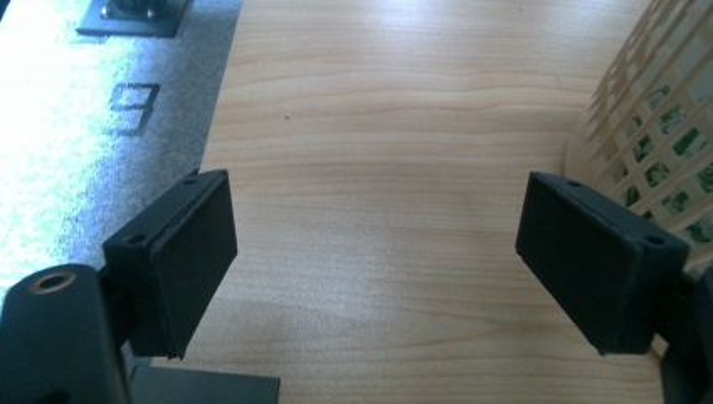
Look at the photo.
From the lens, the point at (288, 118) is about 179 mm away.
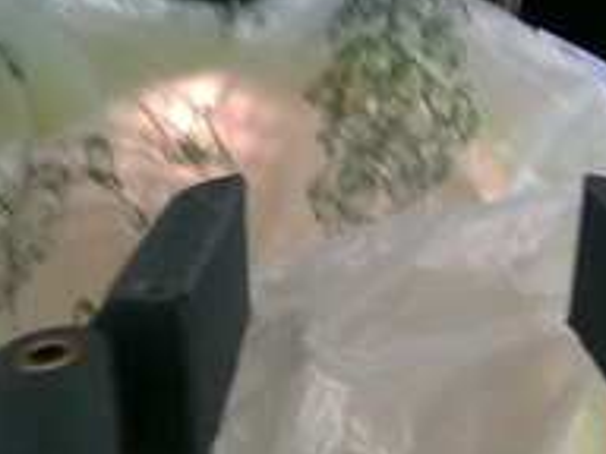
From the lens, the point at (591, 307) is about 99 mm away.
